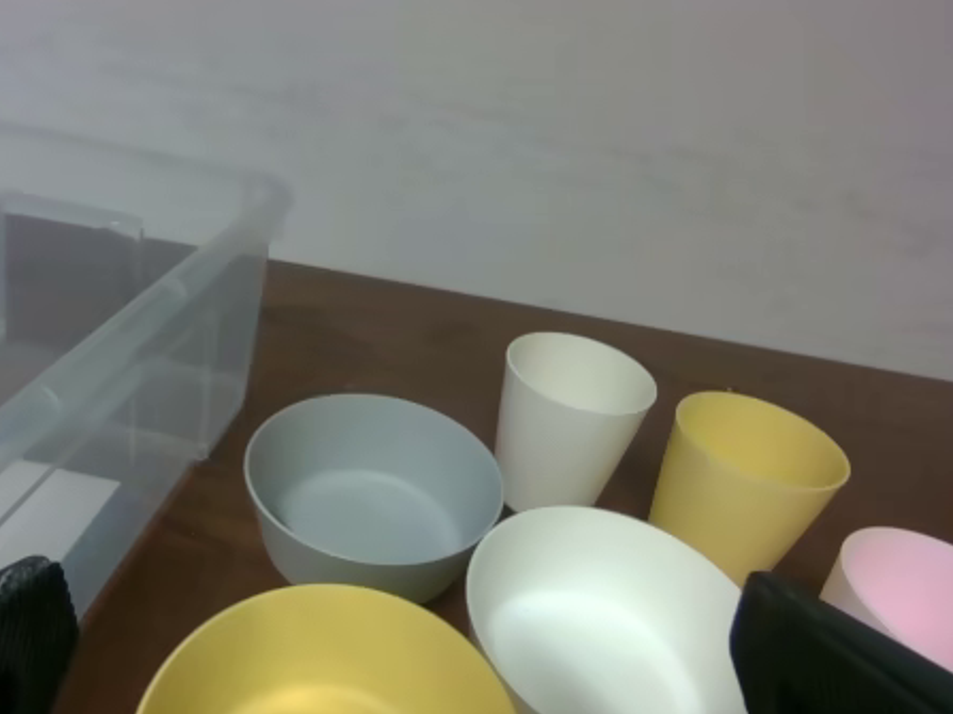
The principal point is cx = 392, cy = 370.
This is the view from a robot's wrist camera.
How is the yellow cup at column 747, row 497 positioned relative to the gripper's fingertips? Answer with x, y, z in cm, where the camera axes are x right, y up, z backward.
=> (15.2, -2.0, -20.0)
